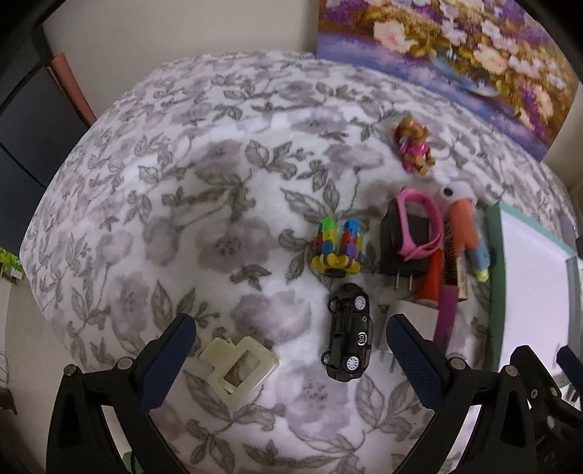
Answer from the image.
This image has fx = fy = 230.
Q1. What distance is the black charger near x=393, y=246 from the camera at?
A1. 0.168 m.

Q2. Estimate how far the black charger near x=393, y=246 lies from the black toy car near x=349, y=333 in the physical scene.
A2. 0.076 m.

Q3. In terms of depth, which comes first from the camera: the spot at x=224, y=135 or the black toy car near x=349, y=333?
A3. The black toy car near x=349, y=333.

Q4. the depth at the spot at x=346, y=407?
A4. 0.143 m.

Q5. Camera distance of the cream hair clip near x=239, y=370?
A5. 0.160 m.

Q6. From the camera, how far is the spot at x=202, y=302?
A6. 0.185 m.

